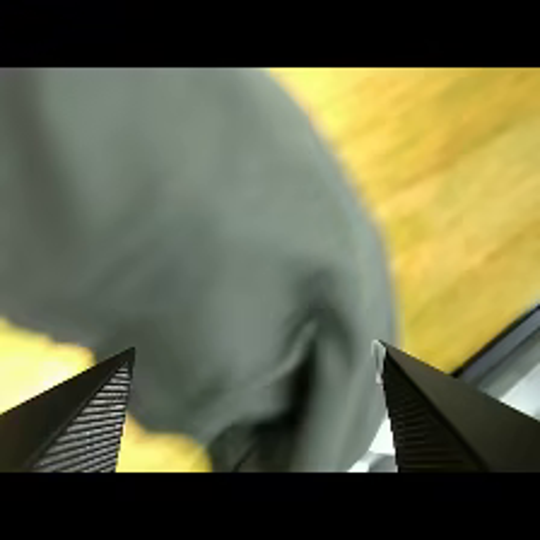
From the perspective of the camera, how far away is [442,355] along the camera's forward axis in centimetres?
42.3

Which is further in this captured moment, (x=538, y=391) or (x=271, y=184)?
(x=538, y=391)

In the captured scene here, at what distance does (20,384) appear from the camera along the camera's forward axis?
11.47 inches

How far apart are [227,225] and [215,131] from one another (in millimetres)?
51

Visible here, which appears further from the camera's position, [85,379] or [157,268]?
[157,268]

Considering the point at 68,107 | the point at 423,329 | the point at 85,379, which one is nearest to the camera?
the point at 85,379

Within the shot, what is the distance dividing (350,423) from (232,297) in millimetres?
124

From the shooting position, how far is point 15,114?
0.263 meters

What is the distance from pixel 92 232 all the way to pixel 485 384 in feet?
1.053

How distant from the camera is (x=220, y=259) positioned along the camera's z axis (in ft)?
1.053

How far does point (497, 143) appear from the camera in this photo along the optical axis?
405mm

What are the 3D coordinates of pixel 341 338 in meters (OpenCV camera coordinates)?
(0.056, 0.038, 0.366)

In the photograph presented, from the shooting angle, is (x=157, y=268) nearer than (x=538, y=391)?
Yes

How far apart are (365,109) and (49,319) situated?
220mm

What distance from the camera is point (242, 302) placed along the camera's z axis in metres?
0.331

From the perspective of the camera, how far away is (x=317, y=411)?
1.203 feet

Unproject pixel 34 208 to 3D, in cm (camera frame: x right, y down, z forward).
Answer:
(-10.3, -3.4, 27.5)

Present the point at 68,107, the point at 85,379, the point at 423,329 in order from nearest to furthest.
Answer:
1. the point at 85,379
2. the point at 68,107
3. the point at 423,329

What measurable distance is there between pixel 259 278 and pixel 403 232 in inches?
4.40

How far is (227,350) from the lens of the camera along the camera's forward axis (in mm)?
334

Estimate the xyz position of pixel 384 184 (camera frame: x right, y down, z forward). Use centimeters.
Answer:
(8.4, -6.0, 36.8)

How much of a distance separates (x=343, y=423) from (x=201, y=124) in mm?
208

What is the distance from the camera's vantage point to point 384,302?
1.251 ft
